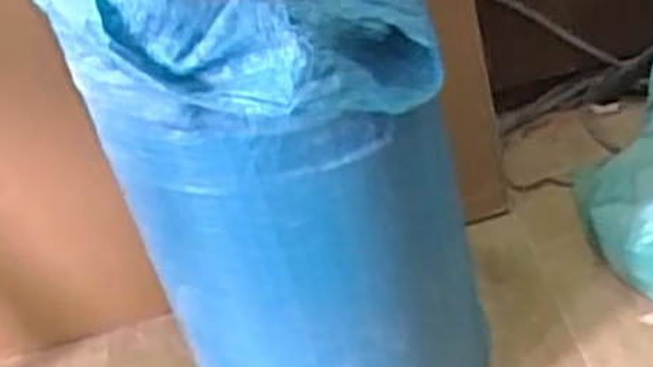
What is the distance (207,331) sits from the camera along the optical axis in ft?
3.784

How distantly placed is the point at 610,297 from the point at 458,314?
32.8 centimetres

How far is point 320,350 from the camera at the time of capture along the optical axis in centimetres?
110.8

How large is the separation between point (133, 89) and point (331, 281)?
0.880 ft

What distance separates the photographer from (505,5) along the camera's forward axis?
1595mm

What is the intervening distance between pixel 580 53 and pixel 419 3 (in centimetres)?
81.4

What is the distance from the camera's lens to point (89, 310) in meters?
1.470

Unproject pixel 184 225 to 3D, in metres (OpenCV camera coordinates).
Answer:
(-0.132, 0.039, 1.038)

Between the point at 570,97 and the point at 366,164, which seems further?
the point at 570,97

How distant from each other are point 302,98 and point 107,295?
2.203 ft

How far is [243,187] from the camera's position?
3.221 ft

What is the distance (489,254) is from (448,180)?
517mm

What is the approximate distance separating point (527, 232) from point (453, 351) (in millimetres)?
404

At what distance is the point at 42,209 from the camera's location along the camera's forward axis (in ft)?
4.438

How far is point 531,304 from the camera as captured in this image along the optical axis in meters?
1.419

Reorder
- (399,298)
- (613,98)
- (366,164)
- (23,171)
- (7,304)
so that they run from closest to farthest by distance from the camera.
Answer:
(366,164) < (399,298) < (23,171) < (7,304) < (613,98)

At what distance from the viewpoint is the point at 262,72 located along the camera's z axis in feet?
2.888

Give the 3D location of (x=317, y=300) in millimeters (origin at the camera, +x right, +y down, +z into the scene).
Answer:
(-8, 116, 1064)

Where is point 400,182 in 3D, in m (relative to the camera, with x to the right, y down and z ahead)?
(0.072, -0.001, 1.007)

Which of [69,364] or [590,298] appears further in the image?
[69,364]

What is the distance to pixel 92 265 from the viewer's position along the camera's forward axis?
141.5 cm

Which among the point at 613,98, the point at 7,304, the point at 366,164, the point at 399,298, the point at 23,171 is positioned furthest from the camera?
the point at 613,98

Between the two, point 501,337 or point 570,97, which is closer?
point 501,337
